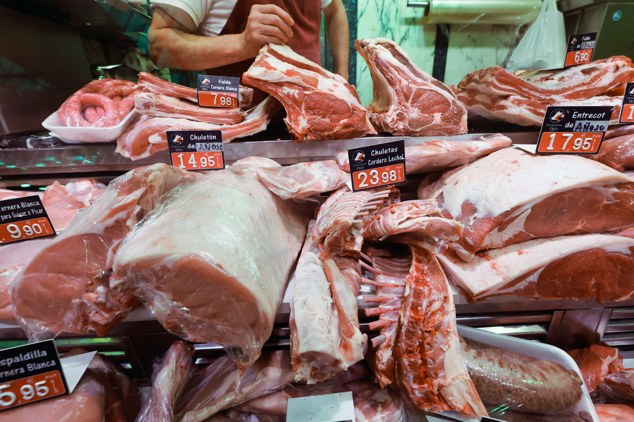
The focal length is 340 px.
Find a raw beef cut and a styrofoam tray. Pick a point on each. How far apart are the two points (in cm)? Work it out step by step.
Raw beef cut: at (217, 258), depth ≈ 39.4 cm
Styrofoam tray: at (87, 131), depth ≈ 71.8 cm
Difference across the image ≈ 42.7 cm
Depth difference = 71.8 − 39.4 = 32.4 cm
Distance = √(difference across the image² + depth difference²) = √(42.7² + 32.4²) = 53.6 cm
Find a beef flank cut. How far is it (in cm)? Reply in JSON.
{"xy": [309, 96], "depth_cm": 69.8}
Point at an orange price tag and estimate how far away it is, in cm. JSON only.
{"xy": [570, 142], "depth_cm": 61.7}
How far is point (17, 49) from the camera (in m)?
0.865
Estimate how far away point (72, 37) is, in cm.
95.6
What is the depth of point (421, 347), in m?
0.473
